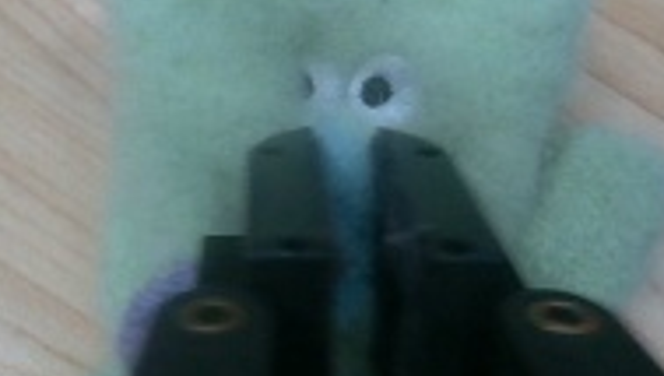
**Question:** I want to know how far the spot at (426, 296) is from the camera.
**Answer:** around 7.1 cm

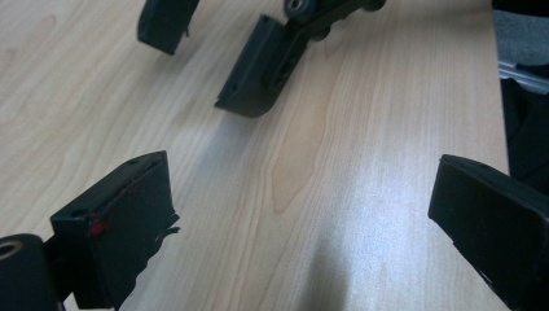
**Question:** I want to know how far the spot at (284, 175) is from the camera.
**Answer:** around 16.5 cm

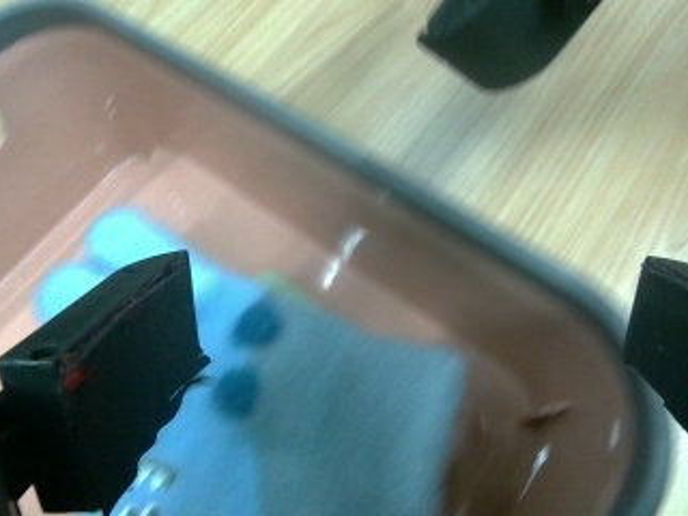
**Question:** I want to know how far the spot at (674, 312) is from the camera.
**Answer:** around 7.6 cm

